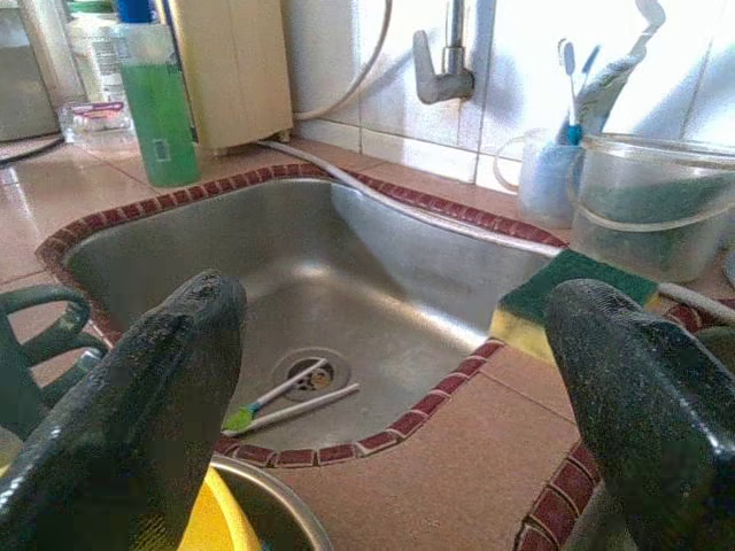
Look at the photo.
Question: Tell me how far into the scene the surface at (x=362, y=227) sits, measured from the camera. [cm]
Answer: 57.6 cm.

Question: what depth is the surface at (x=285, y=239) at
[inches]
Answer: 24.7 in.

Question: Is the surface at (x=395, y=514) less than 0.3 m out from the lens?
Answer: Yes.

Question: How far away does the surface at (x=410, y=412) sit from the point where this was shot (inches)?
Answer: 9.8 in.

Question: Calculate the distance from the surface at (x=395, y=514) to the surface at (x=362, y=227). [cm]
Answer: 41.2 cm.

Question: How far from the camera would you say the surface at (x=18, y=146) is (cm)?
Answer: 73.8 cm.

